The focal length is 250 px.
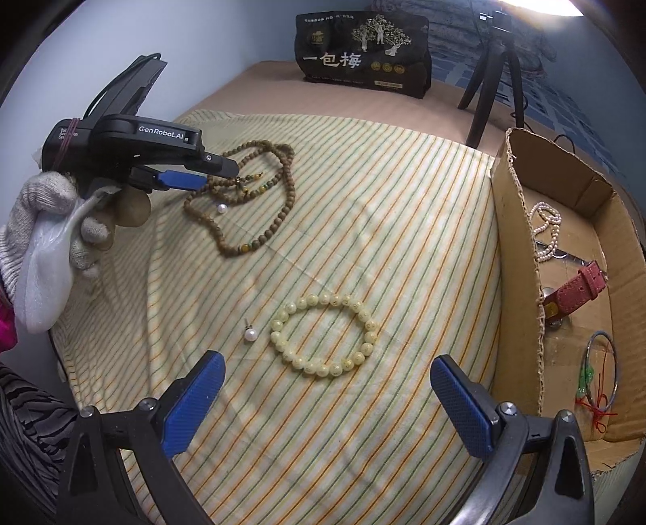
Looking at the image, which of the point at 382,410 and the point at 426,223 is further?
the point at 426,223

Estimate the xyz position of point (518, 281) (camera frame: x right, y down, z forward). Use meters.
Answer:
(0.115, 0.000, 0.115)

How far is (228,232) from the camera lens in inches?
8.06

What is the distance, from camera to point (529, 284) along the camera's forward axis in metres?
0.096

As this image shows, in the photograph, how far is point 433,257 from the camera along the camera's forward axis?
0.168 meters

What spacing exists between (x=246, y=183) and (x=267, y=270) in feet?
0.366

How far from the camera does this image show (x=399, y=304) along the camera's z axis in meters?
0.157

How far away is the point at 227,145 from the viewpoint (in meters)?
0.274

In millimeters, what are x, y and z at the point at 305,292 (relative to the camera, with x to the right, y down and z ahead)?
(-13, 8, 170)

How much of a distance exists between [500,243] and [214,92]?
62.5 centimetres

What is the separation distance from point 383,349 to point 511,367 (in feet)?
0.264

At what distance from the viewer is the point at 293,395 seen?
0.461ft

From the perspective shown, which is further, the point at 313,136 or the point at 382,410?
the point at 313,136

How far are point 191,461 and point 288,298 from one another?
144 mm

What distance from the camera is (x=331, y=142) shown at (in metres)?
0.245

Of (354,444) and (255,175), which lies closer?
(354,444)

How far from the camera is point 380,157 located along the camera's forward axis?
22.4cm

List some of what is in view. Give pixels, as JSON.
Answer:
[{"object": "red watch strap", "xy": [577, 291]}, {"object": "pearl necklace", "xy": [546, 230]}, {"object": "pale yellow bead bracelet", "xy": [325, 335]}, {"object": "black printed bag", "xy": [363, 56]}, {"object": "ring light tripod", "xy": [492, 68]}, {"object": "bangle", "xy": [601, 371]}]
